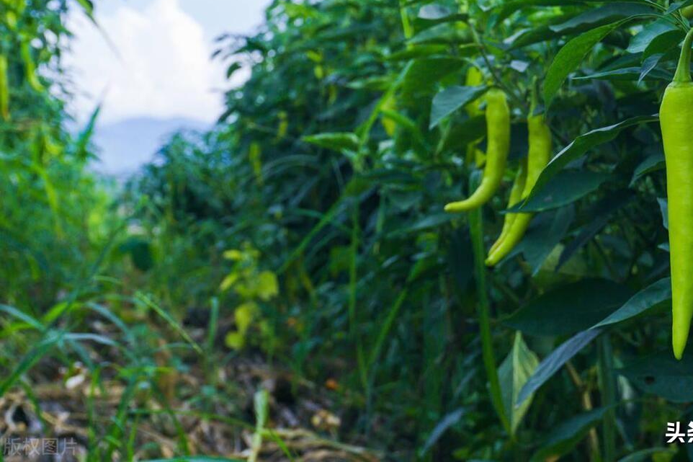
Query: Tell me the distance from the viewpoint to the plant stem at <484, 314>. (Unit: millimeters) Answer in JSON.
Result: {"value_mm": 950}
